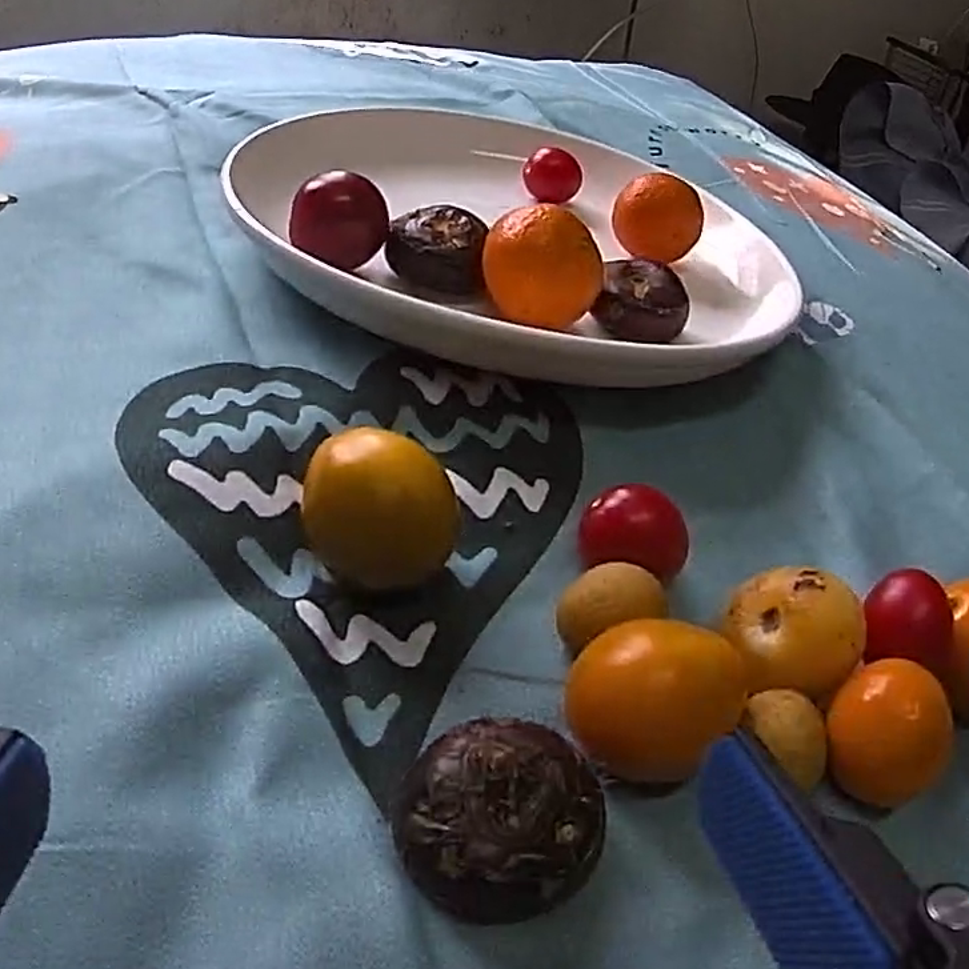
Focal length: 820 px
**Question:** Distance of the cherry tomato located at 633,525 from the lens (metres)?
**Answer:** approx. 0.206 metres

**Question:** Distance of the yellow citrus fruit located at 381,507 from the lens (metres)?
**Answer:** approx. 0.191 metres

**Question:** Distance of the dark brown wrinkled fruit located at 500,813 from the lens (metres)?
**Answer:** approx. 0.144 metres

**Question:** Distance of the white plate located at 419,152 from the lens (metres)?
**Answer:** approx. 0.409 metres

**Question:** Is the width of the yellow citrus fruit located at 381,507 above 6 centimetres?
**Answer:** no

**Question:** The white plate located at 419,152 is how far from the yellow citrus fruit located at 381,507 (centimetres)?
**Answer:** approx. 28.8 centimetres

